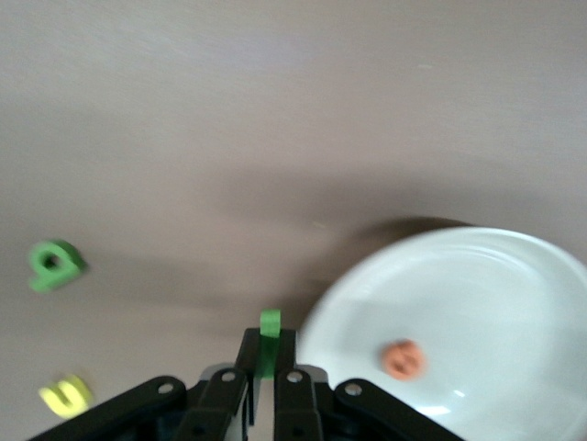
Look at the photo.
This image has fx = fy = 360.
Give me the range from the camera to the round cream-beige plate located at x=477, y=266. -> 21.6 centimeters
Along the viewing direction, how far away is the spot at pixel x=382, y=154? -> 20.4 centimeters
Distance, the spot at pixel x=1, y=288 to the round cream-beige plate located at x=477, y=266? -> 29.6 centimeters
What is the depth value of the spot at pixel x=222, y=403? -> 10.4 centimeters
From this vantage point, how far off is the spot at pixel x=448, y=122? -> 20.1 centimeters
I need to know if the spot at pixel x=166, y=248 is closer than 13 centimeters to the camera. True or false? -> false
